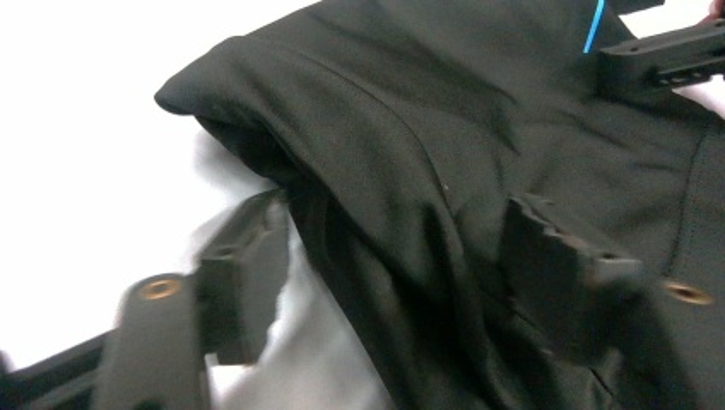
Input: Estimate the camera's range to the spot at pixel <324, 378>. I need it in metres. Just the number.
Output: 0.115
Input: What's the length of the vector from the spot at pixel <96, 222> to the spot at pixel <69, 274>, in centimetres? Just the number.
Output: 1.6
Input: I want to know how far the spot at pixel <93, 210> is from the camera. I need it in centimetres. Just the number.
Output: 11.3
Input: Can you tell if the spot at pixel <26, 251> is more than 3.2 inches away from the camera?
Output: Yep
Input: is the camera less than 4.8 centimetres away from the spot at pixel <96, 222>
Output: Nope
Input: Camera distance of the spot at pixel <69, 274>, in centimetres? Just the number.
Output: 10.5
